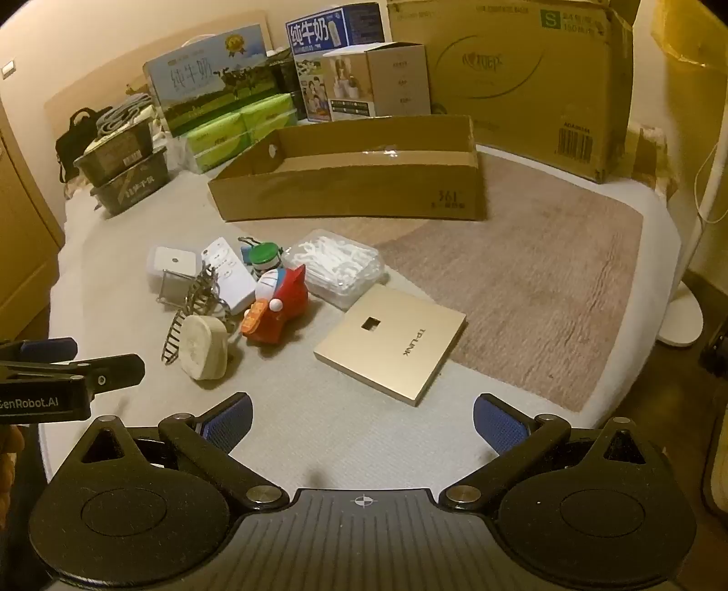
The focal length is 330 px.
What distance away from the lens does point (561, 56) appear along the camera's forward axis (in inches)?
11.91

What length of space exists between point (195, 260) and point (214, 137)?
0.420 meters

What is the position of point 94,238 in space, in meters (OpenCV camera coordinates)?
(-0.576, -0.163, 0.548)

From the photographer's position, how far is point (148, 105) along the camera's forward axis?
96.9cm

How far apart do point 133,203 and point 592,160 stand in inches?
35.08

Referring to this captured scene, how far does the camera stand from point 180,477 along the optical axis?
57mm

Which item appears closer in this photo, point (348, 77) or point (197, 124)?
point (348, 77)

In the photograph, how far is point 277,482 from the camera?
0.200 metres

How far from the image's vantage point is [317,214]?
15.85 inches

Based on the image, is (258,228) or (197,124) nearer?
(258,228)

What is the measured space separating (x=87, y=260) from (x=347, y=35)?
0.652 meters

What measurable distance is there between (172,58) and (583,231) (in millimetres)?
807

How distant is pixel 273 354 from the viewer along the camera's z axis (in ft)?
0.895

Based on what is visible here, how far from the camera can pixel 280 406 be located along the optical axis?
0.784 ft

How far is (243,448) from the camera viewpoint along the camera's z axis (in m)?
0.219

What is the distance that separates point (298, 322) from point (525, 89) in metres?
0.462

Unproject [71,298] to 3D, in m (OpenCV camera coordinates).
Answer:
(-0.476, -0.027, 0.402)

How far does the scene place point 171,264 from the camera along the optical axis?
1.058 ft

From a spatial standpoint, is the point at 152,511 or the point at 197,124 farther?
the point at 197,124

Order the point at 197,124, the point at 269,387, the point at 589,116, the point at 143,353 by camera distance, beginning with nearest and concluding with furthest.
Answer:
the point at 269,387, the point at 143,353, the point at 589,116, the point at 197,124

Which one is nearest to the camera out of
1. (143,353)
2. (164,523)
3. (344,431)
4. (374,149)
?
(164,523)

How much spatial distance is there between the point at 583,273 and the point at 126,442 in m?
0.352

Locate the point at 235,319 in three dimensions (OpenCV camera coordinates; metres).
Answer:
(-0.120, 0.004, 0.306)
